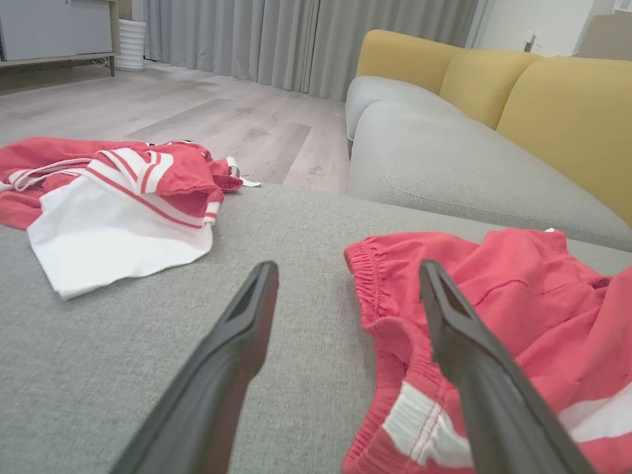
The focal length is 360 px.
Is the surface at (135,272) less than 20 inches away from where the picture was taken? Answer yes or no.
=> Yes
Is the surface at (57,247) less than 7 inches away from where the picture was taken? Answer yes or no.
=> No
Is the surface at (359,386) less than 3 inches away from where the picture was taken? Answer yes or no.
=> No
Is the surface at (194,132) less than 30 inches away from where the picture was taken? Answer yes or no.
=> No
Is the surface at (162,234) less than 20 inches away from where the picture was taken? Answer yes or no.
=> Yes
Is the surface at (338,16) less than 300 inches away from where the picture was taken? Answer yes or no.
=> Yes
